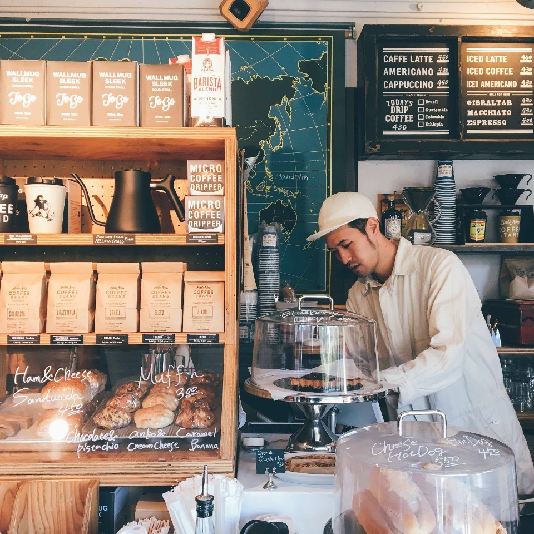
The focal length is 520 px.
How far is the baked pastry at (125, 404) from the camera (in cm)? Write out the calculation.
Endpoints: (109, 398), (140, 406)
Actual span: about 11.5 cm
Span in pixels = sqrt((140 - 109)^2 + (406 - 398)^2) = 32 px
Distance from the camera = focal length * actual span / span in pixels = 520 * 11.5 / 32 = 186.9 cm
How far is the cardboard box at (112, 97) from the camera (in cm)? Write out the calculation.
Endpoints: (115, 61), (115, 126)
Actual span: about 23.7 cm
Span in pixels = 126 - 61 = 65 px
Distance from the camera = focal length * actual span / span in pixels = 520 * 23.7 / 65 = 189.6 cm
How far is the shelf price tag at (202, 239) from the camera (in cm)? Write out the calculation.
Endpoints: (186, 238), (218, 238)
Actual span: about 11.7 cm
Span in pixels = 218 - 186 = 32 px
Distance from the camera = focal length * actual span / span in pixels = 520 * 11.7 / 32 = 190.1 cm
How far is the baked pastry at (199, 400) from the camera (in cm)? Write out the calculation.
Endpoints: (181, 401), (215, 402)
Actual span: about 12.1 cm
Span in pixels = sqrt((215 - 181)^2 + (402 - 401)^2) = 34 px
Distance from the camera = focal length * actual span / span in pixels = 520 * 12.1 / 34 = 185.1 cm
